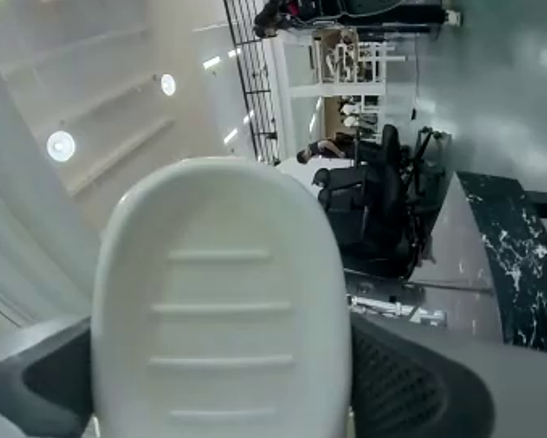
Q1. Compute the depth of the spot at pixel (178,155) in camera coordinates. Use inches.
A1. I'd estimate 282.8 in.

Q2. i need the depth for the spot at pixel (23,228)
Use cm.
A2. The camera is 113.8 cm from the spot at pixel (23,228).

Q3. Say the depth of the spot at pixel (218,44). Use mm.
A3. Close to 5300 mm.

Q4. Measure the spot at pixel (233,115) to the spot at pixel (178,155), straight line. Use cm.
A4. About 219.7 cm.

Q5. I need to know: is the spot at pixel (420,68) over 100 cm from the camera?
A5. Yep

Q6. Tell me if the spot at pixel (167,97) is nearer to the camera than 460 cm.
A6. Nope

